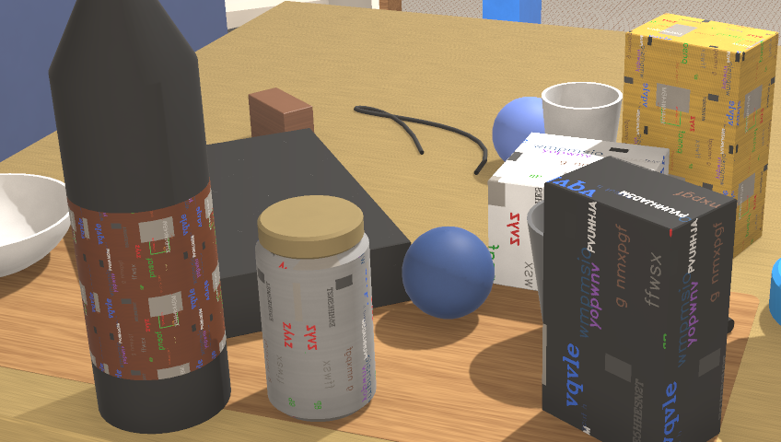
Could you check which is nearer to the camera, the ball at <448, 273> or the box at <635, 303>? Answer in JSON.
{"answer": "box"}

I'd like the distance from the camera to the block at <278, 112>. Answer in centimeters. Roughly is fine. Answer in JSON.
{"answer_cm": 128}

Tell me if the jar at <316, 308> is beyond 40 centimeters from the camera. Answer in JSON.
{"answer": true}

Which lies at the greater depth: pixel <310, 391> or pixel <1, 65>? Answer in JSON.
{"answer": "pixel <1, 65>"}

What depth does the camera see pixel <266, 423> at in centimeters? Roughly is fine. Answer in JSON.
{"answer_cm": 89}

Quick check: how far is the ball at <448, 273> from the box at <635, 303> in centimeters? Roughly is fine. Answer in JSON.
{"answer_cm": 20}

